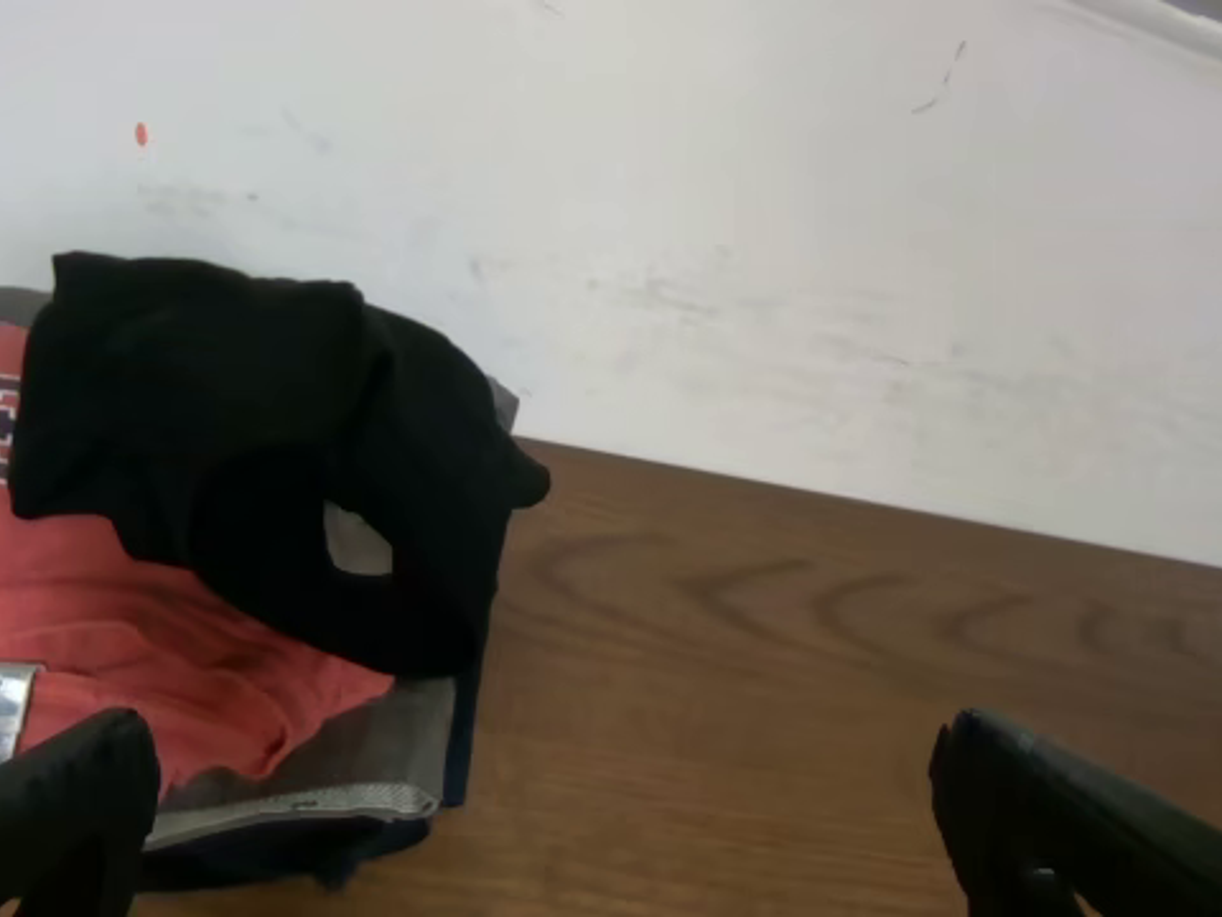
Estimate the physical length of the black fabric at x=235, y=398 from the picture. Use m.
0.192 metres

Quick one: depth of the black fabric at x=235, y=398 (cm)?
26.9 centimetres

